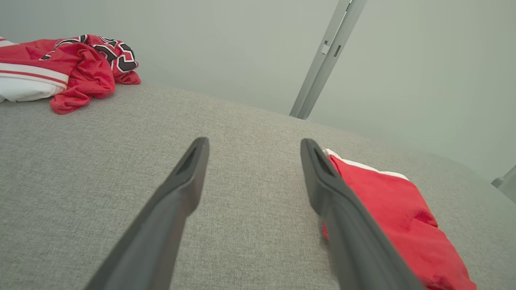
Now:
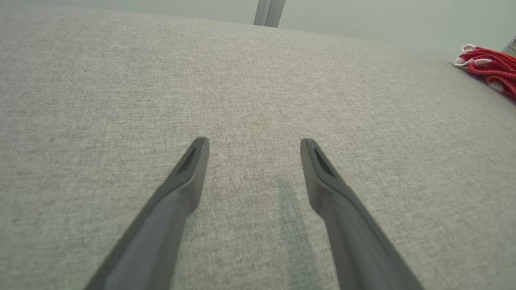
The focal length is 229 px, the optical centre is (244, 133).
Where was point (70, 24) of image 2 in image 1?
[194, 109]
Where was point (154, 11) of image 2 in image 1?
[222, 94]
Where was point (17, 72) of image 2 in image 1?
[178, 132]
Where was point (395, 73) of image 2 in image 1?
[377, 166]
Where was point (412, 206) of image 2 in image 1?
hidden
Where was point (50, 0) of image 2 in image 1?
[158, 77]
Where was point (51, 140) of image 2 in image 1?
hidden
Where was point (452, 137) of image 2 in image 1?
hidden
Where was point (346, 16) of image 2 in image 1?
[365, 116]
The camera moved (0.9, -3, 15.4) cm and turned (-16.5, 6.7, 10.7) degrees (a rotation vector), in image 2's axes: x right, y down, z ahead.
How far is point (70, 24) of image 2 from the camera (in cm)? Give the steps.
In image 1: (194, 109)
Lens distortion: too large to triangulate
Estimated depth ≈ 19.3 cm
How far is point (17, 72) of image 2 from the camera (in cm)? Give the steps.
In image 1: (178, 132)
Lens distortion: too large to triangulate
Estimated depth ≈ 13.4 cm
